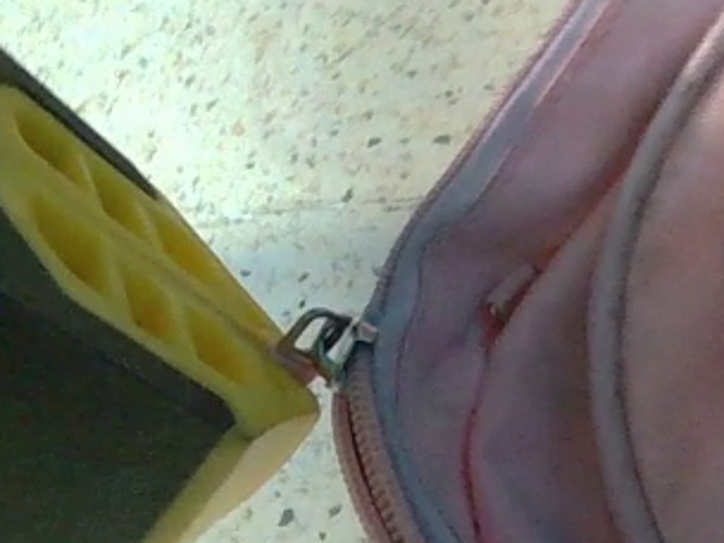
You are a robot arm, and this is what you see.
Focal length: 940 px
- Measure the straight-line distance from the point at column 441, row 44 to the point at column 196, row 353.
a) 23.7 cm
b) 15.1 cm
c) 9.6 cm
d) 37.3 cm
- b
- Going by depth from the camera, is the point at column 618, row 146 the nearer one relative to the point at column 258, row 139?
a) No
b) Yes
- b
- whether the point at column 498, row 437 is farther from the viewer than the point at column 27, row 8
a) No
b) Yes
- a
